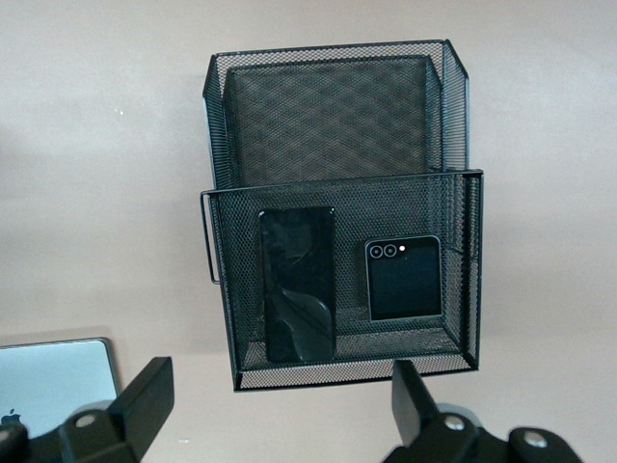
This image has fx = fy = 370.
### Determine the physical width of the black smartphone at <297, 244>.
67 mm.

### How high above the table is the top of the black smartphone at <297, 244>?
141 mm.

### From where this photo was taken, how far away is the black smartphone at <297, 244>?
351 mm.

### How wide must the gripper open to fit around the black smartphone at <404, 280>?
70 mm.

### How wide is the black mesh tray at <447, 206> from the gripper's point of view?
250 mm.

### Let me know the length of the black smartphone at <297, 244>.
155 mm.

